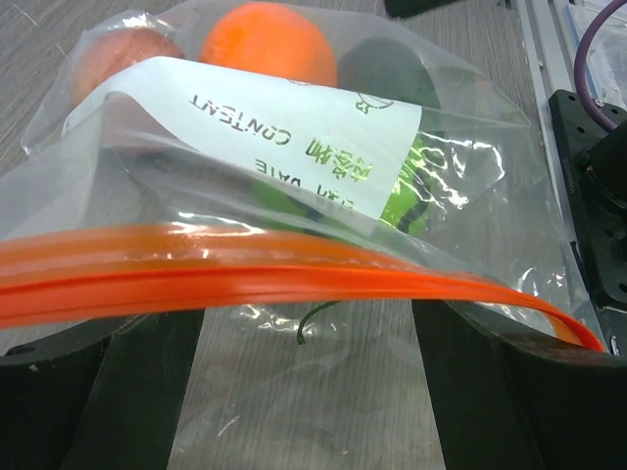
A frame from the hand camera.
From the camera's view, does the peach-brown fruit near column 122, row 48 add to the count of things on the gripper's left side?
yes
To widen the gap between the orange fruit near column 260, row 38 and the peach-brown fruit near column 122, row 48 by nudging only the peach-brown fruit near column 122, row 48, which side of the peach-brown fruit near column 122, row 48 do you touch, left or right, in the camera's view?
right
